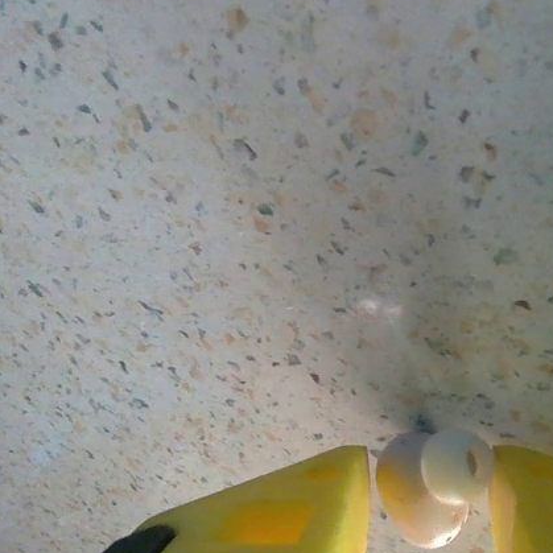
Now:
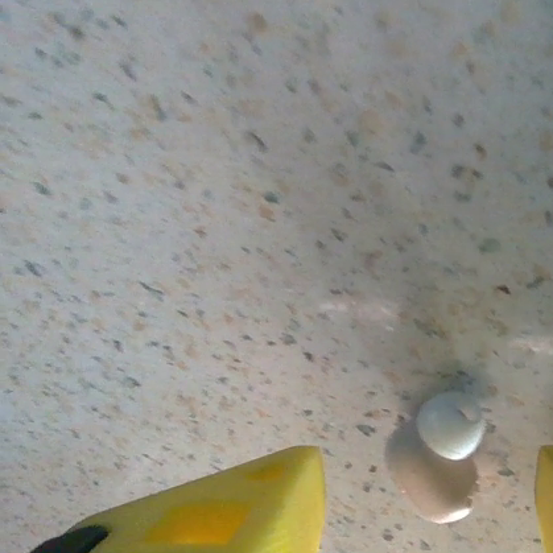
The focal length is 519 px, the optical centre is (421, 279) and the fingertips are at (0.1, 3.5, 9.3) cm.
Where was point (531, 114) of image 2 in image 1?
[547, 104]
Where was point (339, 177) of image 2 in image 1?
[336, 185]
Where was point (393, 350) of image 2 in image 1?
[404, 371]
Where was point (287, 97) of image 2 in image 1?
[274, 99]
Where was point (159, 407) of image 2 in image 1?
[168, 429]
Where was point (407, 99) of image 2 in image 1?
[404, 95]
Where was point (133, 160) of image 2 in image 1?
[122, 174]
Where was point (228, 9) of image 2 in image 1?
[206, 5]
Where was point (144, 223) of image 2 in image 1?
[138, 240]
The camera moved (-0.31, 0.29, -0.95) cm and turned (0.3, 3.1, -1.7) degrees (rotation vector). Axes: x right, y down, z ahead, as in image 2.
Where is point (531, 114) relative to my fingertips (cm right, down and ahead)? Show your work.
In image 1: (547, 104)
Lens distortion: small, but there's too little parallax to triangulate reliably
Depth by eye ≈ 7.5 cm
Right of the camera = (x − centre x) × depth ÷ focal length = (531 − 421) × 7.5 ÷ 519 = 1.6 cm
Down from the camera = (y − centre y) × depth ÷ focal length = (114 − 279) × 7.5 ÷ 519 = -2.4 cm
From the fingertips = (right, down, depth) − fingertips = (1.6, -2.4, 7.5) − (0.1, 3.5, 9.3) = (1.5, -5.9, -1.8) cm
Is that point where the fingertips would close? no
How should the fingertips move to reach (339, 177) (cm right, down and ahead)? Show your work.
In image 1: (336, 185)
Lens distortion: small
Without the rotation = (336, 185) rotated by (-0.3, -3.1, 1.7) degrees = (310, 184)
Parallax in x = 310 − 339 = -29 px
Pixels from centre = 310 − 421 = -111 px
Depth = (focal length × move right − pixels from centre × move ahead) ÷ parallax = (519 × (-0.31) − (-111) × (-0.95)) ÷ (-29) = (-160.89 − 105.45) ÷ (-29) = -266.34 ÷ (-29) = 9.2 cm
Right of the camera = (x − centre x) × depth ÷ focal length = (339 − 421) × 9.2 ÷ 519 = -1.5 cm
Down from the camera = (y − centre y) × depth ÷ focal length = (177 − 279) × 9.2 ÷ 519 = -1.8 cm
From the fingertips = (right, down, depth) − fingertips = (-1.5, -1.8, 9.2) − (0.1, 3.5, 9.3) = (-1.6, -5.3, -0.1) cm
Is that point where the fingertips would close? no
